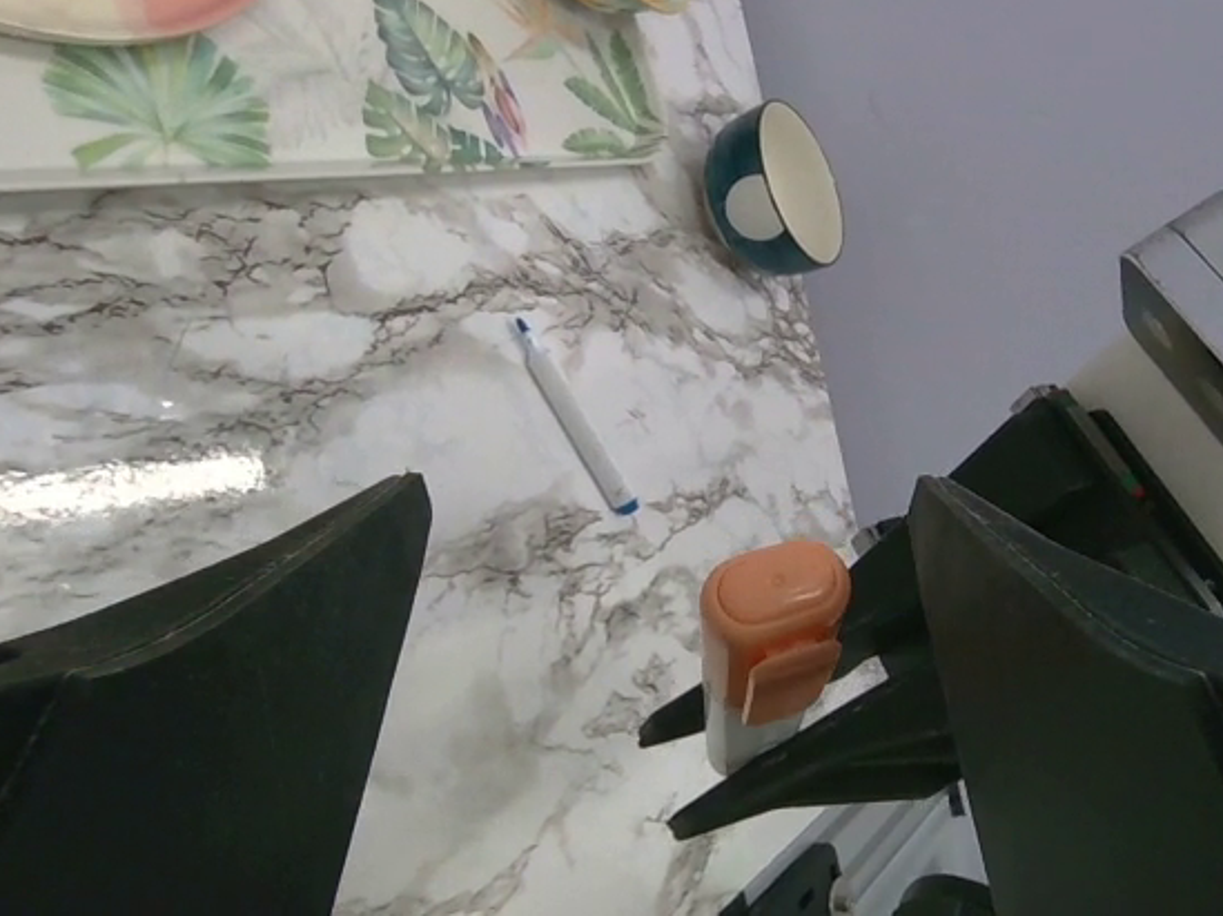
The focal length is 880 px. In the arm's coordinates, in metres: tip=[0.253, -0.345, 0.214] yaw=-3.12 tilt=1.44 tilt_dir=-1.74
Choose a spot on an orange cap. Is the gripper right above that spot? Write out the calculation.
Orange cap: at (771, 602)
Where the gripper would land: (126, 630)
Offset right in the image ≈ -0.001 m
Offset up in the image ≈ -0.021 m (measured parallel to the ground, though from here the point appears above the landing spot)
Image right, in the arm's axes = (cos(yaw), sin(yaw)) = (cos(-3.12), sin(-3.12)) = (-1.000, -0.022)
Image up, in the arm's axes = (-sin(yaw), cos(yaw)) = (0.022, -1.000)
Move = offset right × image right + offset up × image up = -0.001 × (-1.000, -0.022) + (-0.021) × (0.022, -1.000) = (0.001, 0.021) m
New position = tip + move = (0.253, -0.345) + (0.001, 0.021) = (0.254, -0.324) m
Length of the move = √(0.001² + 0.021²) = 0.021 m
Lined up (within 0.02 m)? 0.021 ≥ 0.02, so no
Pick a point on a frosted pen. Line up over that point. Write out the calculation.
Frosted pen: at (544, 371)
Where the gripper would land: (126, 630)
Offset right in the image ≈ 0.145 m
Offset up in the image ≈ 0.144 m
Image right, in the arm's axes = (cos(yaw), sin(yaw)) = (cos(-3.12), sin(-3.12)) = (-1.000, -0.022)
Image up, in the arm's axes = (-sin(yaw), cos(yaw)) = (0.022, -1.000)
Move = offset right × image right + offset up × image up = 0.145 × (-1.000, -0.022) + 0.144 × (0.022, -1.000) = (-0.142, -0.147) m
New position = tip + move = (0.253, -0.345) + (-0.142, -0.147) = (0.111, -0.492) m
Length of the move = √((-0.142)² + (-0.147)²) = 0.204 m
Lined up to begin with (within 0.02 m)? 0.204 ≥ 0.02, so no
